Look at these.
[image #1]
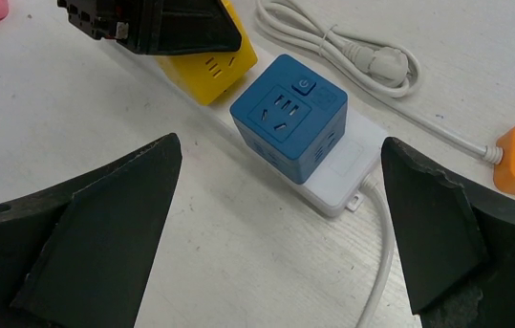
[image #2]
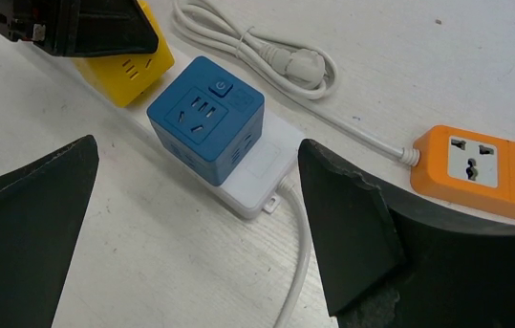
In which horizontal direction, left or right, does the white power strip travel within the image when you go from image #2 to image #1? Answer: Right.
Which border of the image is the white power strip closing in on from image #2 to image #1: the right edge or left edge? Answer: Right edge.
